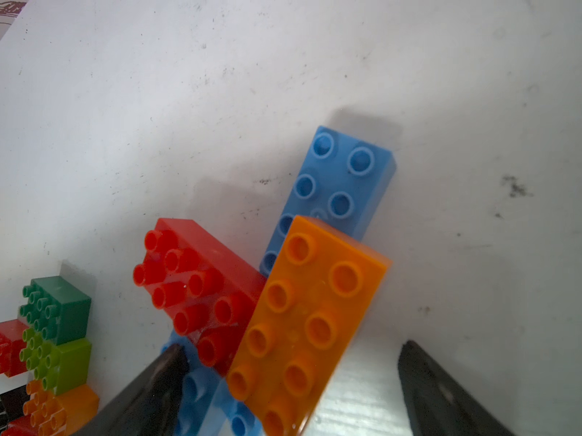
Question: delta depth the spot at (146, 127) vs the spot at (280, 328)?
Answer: Roughly 4.3 inches

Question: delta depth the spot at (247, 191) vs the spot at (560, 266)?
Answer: Roughly 2.3 inches

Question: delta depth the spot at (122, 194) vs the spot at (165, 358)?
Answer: Roughly 4.4 inches

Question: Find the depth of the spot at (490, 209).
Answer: Roughly 3.5 inches

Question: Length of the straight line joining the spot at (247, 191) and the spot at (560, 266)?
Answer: Roughly 5.1 inches

